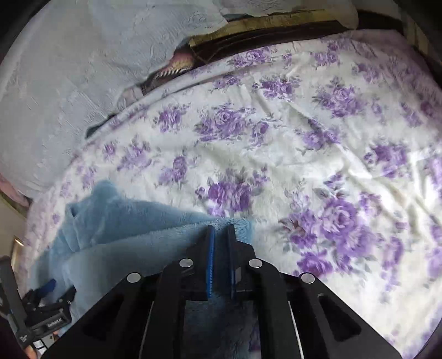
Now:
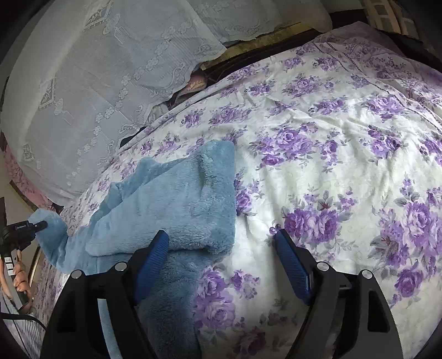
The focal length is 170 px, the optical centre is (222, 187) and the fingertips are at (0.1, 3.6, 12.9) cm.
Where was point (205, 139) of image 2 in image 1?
[189, 160]
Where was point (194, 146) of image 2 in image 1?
[170, 170]
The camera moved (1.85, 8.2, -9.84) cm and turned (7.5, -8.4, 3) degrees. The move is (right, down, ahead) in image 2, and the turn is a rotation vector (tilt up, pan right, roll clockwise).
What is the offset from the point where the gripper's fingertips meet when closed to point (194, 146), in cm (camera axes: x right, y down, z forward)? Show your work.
Match in image 1: (170, 170)
Lens distortion: small
With the camera's turn undone = (170, 170) rotated by (-7.5, 8.4, -3) degrees = (196, 195)
Parallax in y = 195 - 146 = 49 px
Pixels from centre = 195 - 187 = 8 px
Depth = (focal length * move down - pixels from centre * move ahead) / parallax = (170 * 8.2 - 8 * (-9.84)) / 49 = (1394 - (-78.72)) / 49 = 1472.72 / 49 = 30.1 cm
Right of the camera: about -5.0 cm
Down from the camera: about -7.5 cm
Offset = (right, down, depth) - fingertips = (-5.0, -7.5, 30.1) - (0.1, 3.6, 12.9) = (-5.1, -11.1, 17.2) cm
Would closing now pinch that exact spot? no
